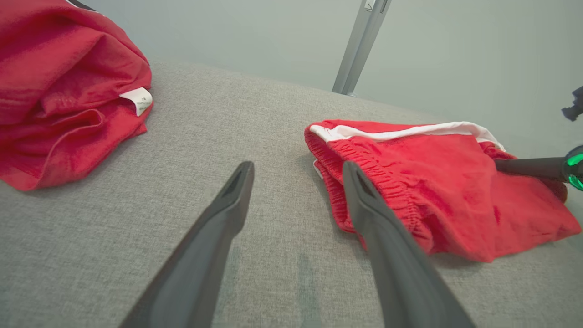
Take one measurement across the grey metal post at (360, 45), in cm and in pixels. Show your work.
Actual span ≈ 6.9 cm
Opposite edges: (348, 40), (371, 49)
Span in the image = √((371 − 348)² + (49 − 40)²) = 25 px
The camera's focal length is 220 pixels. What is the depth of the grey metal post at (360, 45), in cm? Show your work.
Depth = focal length × actual span ÷ span in the image = 220 × 6.9 ÷ 25 = 60.7 cm
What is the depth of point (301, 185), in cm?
19.4
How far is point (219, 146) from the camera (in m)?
0.210
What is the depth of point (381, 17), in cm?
55.8
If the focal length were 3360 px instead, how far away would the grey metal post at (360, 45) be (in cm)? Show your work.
Depth = focal length × actual span ÷ span in the image = 3360 × 6.9 ÷ 25 = 927.4 cm
